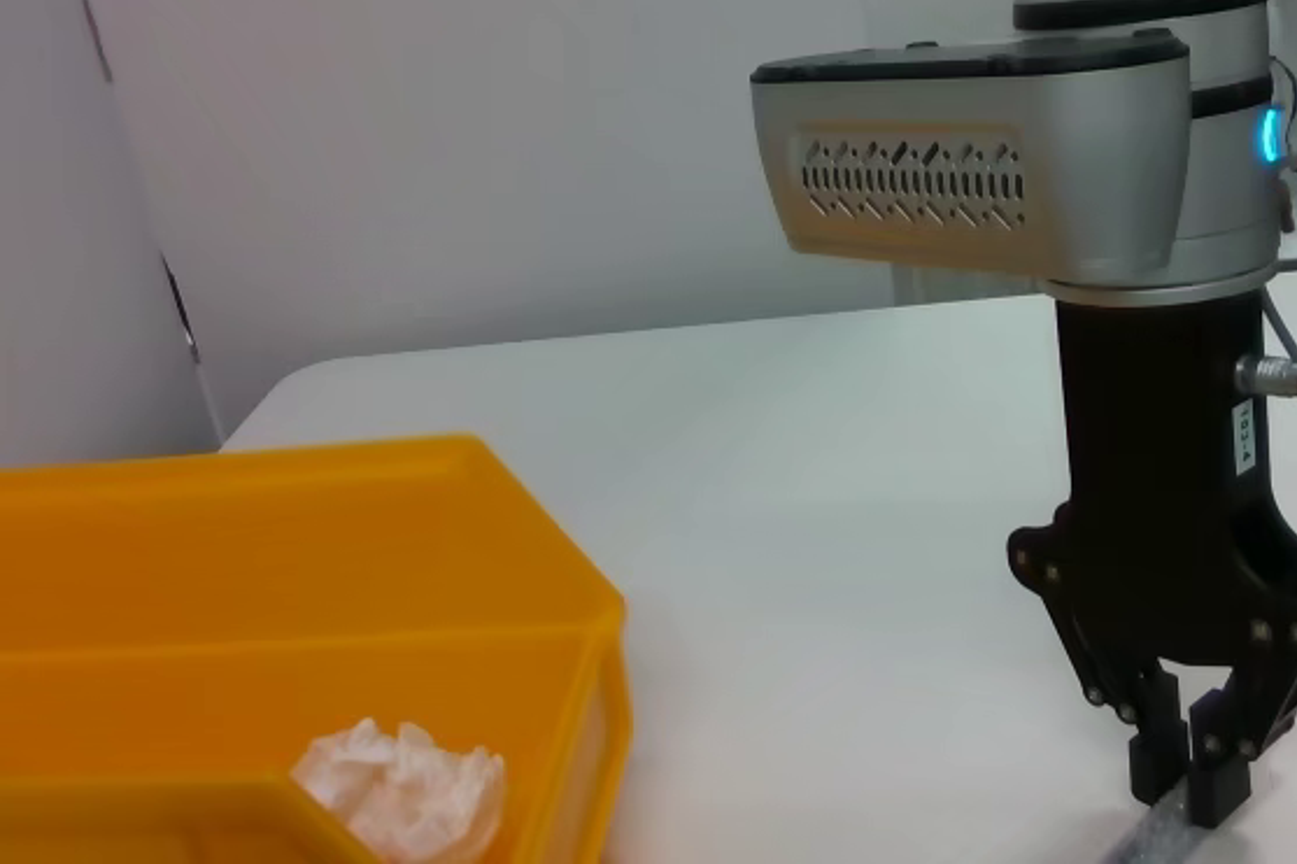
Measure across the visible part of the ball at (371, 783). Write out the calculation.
True size: about 5.5 cm
Edges: (301, 759), (497, 826)
Size in the image = sqrt((497 - 301)^2 + (826 - 759)^2) = 207 px
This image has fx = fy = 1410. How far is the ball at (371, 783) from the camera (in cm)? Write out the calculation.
Distance from the camera = focal length * true size / size in the image = 1410 * 5.5 / 207 = 37.5 cm
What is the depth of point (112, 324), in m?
0.726
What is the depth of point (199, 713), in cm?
43.3
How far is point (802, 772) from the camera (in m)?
0.432
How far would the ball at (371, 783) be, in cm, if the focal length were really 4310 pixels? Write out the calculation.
Distance from the camera = focal length * true size / size in the image = 4310 * 5.5 / 207 = 114.5 cm
